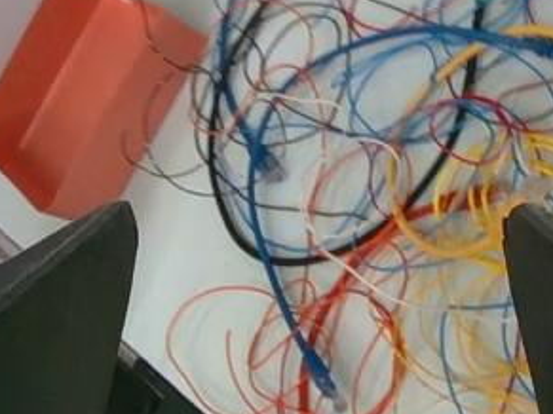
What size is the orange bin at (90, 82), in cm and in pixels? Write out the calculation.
Physical size ≈ 20.9 cm
Opposite edges: (25, 193), (137, 1)
Size in pixels = √((137 - 25)² + (193 - 1)²) = 222 px
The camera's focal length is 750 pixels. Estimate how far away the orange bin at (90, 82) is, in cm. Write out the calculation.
Distance from the camera = focal length · physical size / size in pixels = 750 · 20.9 / 222 = 70.6 cm
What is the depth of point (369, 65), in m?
0.540
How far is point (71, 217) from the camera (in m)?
0.619
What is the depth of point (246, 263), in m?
0.543
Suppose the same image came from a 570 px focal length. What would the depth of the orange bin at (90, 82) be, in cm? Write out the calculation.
Distance from the camera = focal length · physical size / size in pixels = 570 · 20.9 / 222 = 53.7 cm
